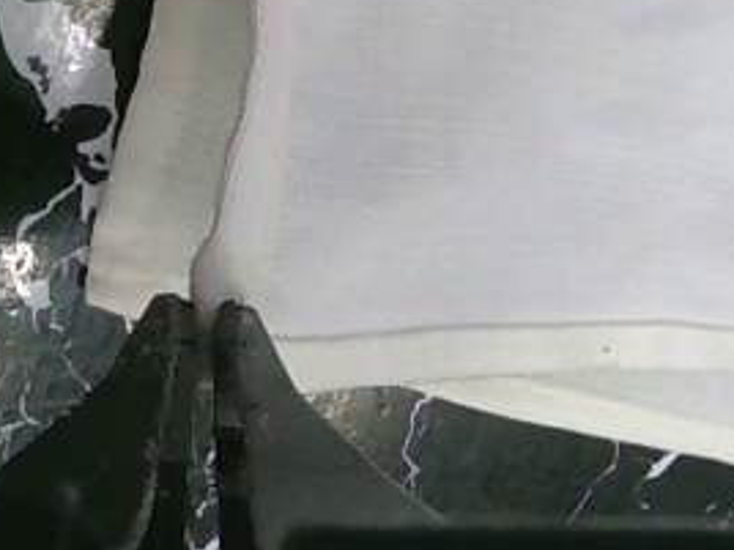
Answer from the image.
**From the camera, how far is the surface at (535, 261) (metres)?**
Maybe 0.226 metres.

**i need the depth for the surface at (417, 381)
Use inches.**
Its depth is about 8.9 inches.

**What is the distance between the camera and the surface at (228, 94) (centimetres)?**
The camera is 19.1 centimetres from the surface at (228, 94).

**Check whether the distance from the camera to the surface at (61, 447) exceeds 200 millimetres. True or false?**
false

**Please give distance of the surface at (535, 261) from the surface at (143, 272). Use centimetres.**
Straight line: 8.2 centimetres.

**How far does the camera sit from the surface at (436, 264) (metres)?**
I'd estimate 0.216 metres.

